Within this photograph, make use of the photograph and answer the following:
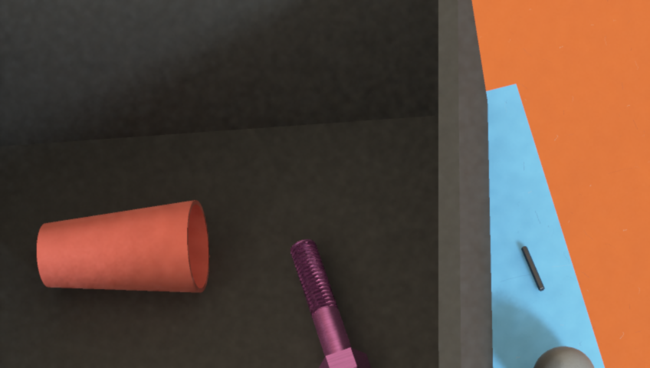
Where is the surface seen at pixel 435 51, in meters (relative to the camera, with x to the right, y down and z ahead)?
(0.080, -0.096, 1.240)

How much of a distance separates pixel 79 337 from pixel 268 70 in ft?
0.79

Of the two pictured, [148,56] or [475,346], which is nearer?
[475,346]

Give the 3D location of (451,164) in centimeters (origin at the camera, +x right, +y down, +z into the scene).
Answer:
(7.5, -1.2, 101.7)

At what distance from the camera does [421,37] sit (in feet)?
4.02

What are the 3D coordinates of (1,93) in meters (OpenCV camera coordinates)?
(-0.246, -0.069, 1.302)

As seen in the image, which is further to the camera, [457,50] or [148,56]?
[148,56]

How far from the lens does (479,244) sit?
3.717 feet

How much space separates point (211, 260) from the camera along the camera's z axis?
1.27 meters

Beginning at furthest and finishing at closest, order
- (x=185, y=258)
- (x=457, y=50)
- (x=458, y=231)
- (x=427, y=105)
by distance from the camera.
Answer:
(x=427, y=105) → (x=185, y=258) → (x=457, y=50) → (x=458, y=231)

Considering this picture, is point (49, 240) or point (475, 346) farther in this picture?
point (49, 240)

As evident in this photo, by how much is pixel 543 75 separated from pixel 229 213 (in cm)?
90.0

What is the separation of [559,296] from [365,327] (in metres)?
0.14

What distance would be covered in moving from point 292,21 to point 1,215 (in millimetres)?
287

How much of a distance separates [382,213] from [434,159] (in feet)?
0.20

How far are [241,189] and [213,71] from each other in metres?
0.09

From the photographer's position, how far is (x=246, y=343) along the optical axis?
122.5 centimetres

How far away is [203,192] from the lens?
130.4cm

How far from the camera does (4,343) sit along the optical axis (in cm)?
126.0

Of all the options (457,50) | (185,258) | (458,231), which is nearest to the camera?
(458,231)

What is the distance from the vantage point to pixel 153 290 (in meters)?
1.24

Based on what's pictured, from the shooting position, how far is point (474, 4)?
2187mm

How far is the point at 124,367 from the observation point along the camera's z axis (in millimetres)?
1231
